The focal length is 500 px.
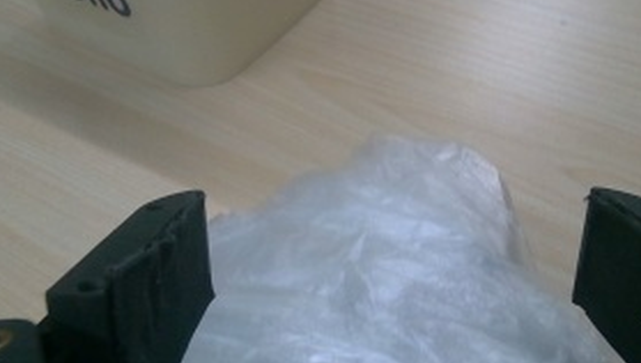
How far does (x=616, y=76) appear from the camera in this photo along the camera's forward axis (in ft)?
0.864

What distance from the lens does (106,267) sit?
2.73 inches

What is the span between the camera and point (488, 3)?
310 mm

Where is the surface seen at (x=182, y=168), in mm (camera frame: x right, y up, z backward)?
(-64, 6, -236)

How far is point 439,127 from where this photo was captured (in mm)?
245

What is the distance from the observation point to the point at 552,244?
0.202m

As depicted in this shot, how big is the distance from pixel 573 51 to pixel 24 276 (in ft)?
0.970

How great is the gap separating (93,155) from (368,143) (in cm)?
13.2

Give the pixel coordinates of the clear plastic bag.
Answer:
(403,306)

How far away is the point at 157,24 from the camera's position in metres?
0.241

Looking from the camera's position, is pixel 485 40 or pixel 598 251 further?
pixel 485 40

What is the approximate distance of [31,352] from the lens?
0.059 m

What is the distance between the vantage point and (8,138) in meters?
0.254

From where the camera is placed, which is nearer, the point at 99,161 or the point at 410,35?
the point at 99,161

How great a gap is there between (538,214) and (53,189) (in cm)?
21.6

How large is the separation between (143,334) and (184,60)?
206 millimetres

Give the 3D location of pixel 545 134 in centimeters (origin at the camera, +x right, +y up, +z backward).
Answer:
(11.1, 2.3, -24.0)

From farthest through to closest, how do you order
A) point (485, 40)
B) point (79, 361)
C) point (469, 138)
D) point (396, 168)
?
point (485, 40), point (469, 138), point (396, 168), point (79, 361)
